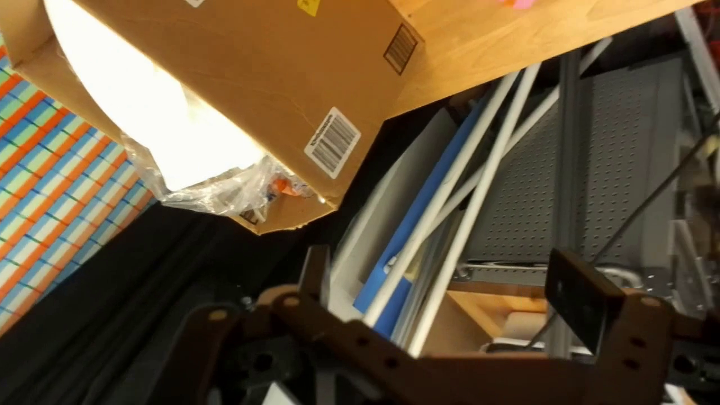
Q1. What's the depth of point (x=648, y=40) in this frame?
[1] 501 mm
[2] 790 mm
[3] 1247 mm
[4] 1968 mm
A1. [3] 1247 mm

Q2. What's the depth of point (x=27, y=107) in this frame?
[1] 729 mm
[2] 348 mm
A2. [1] 729 mm

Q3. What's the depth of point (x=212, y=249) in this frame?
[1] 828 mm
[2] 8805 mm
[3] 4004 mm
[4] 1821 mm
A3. [1] 828 mm

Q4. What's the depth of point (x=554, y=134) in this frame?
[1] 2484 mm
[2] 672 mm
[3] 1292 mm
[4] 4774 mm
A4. [3] 1292 mm

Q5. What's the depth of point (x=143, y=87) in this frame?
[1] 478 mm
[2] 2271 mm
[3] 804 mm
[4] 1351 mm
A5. [1] 478 mm

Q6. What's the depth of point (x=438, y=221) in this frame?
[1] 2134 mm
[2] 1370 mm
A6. [2] 1370 mm

